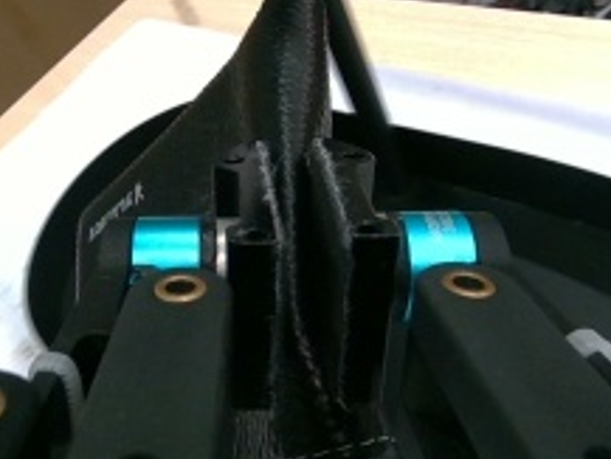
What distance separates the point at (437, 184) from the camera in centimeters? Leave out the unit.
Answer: 25.6
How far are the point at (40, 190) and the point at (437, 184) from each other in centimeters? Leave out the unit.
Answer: 25.3
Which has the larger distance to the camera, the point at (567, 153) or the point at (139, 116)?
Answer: point at (139, 116)
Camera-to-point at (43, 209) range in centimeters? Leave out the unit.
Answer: 36.1
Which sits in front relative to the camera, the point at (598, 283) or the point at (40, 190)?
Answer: point at (598, 283)
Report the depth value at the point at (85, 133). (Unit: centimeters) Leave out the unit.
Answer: 39.8
